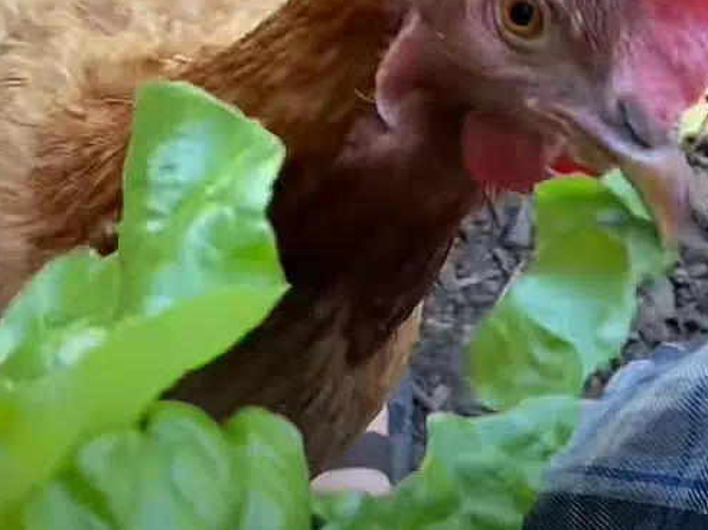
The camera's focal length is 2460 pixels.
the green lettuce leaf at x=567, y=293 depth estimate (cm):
55.6
